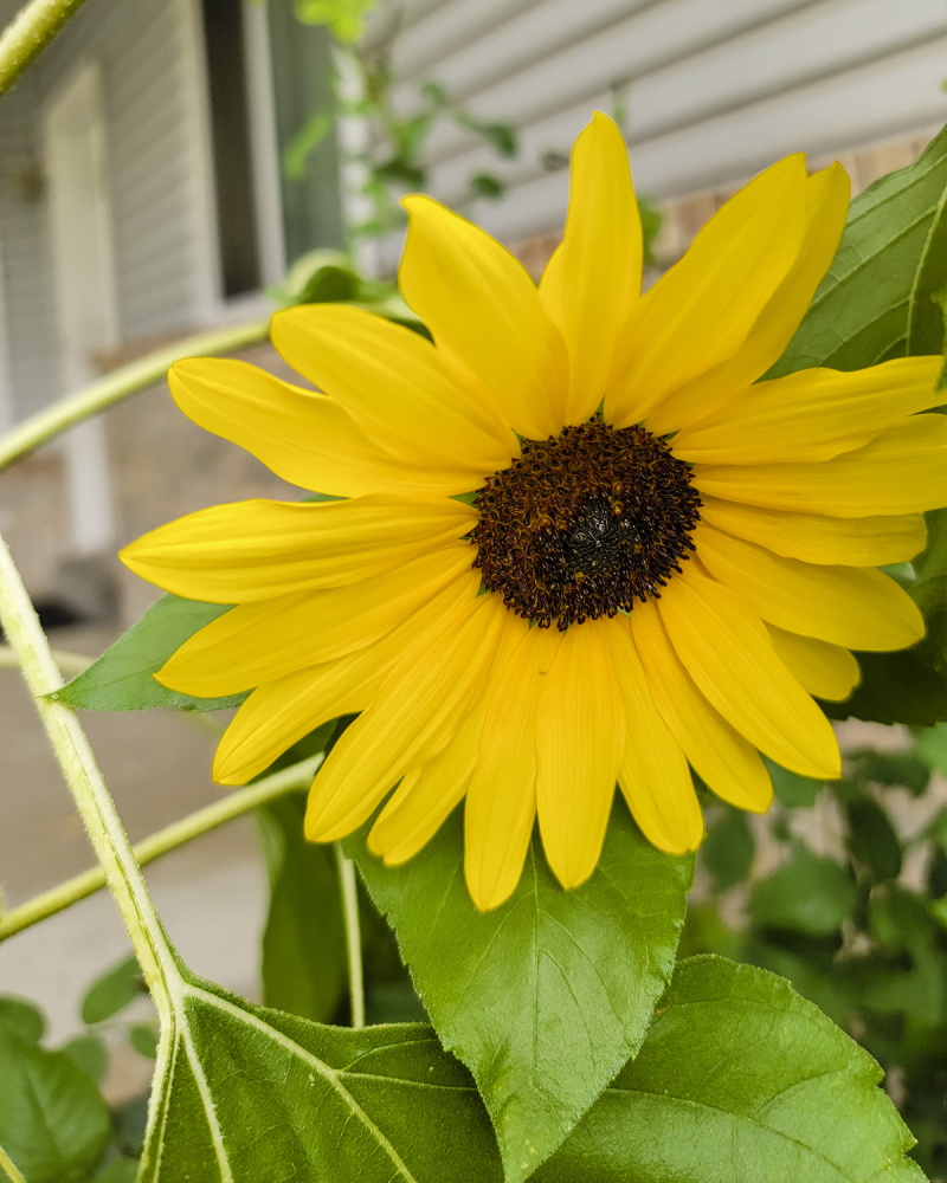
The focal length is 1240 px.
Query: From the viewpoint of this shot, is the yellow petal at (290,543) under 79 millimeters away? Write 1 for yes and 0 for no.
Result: 0
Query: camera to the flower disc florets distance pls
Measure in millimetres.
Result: approximately 190 millimeters
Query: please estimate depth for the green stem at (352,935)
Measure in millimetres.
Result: approximately 203 millimeters
